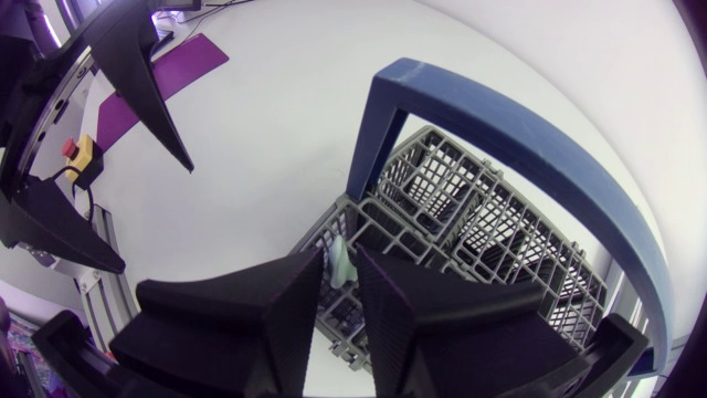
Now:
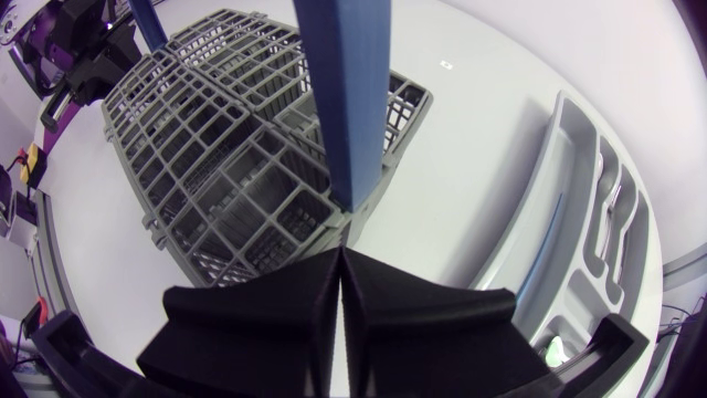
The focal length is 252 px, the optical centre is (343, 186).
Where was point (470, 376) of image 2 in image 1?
on the gripper
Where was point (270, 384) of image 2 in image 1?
on the gripper
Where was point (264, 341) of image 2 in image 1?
on the gripper
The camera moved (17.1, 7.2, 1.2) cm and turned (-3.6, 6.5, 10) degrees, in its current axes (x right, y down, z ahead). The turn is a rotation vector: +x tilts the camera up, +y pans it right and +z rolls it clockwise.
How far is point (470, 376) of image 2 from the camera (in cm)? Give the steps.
In image 1: it moves with the camera, so can't triangulate
Estimated depth ≈ 2.9 cm
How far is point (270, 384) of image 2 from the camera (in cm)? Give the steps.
In image 1: it moves with the camera, so can't triangulate
Estimated depth ≈ 2.9 cm
